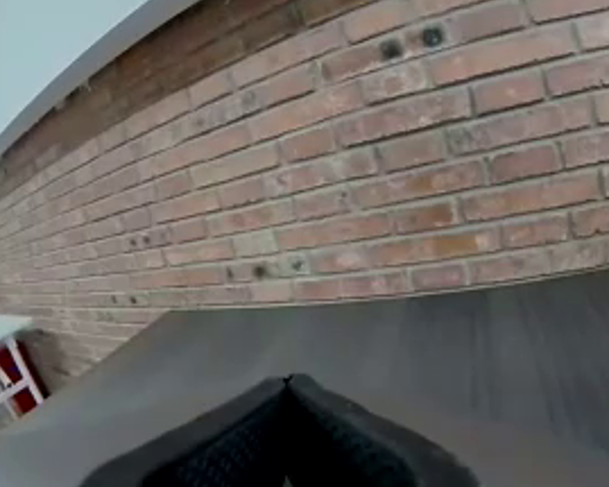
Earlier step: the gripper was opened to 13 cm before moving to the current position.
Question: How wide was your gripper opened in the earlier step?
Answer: 13 cm

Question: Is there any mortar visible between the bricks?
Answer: Yes, there is.

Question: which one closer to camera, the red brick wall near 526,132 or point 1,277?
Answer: Of the red brick wall near 526,132 and point 1,277, the camera is closer to the red brick wall near 526,132.

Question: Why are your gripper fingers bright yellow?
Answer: They aren't yellow; they're black.

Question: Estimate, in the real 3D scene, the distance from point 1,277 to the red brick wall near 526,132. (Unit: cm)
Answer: In the real scene, point 1,277 and the red brick wall near 526,132 are separated by 226.6 cm, point to point.

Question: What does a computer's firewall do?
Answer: It filters network traffic to block unwanted connections.

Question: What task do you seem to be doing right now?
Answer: Unclear; no object is being handled.

